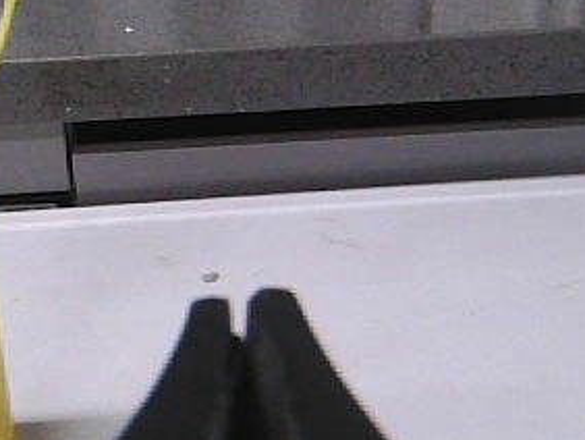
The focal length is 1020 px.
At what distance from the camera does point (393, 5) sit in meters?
0.634

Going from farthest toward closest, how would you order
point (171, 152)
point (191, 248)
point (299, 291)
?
point (171, 152) → point (191, 248) → point (299, 291)

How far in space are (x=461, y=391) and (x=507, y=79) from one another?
0.213 metres

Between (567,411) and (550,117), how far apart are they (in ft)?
0.820

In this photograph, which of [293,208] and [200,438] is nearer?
[200,438]

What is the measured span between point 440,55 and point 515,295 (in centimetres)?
14.7

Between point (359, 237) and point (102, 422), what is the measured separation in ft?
0.620

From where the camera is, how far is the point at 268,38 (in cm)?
58.2

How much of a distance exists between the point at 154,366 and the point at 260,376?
380 mm

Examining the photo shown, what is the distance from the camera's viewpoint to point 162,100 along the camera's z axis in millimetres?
577

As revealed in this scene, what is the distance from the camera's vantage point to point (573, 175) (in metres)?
0.633

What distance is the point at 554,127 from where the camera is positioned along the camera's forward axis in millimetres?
625

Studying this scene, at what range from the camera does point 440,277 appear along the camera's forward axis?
1.728ft

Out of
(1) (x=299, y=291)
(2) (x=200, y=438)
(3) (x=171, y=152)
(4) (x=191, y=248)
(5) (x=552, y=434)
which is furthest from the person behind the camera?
(3) (x=171, y=152)

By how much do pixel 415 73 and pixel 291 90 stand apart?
0.235ft

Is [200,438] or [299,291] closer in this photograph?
[200,438]

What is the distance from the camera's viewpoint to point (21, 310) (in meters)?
0.513

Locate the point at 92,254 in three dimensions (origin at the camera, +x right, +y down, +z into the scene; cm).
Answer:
(-10.9, 1.9, 55.9)

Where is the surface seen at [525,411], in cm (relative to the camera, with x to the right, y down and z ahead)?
(9.4, 7.6, 43.3)

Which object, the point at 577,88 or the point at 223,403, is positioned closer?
the point at 223,403

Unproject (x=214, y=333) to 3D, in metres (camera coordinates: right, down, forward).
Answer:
(-0.008, 0.011, 0.104)

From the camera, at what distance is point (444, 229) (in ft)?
1.873

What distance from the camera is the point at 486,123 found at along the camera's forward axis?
2.074 ft
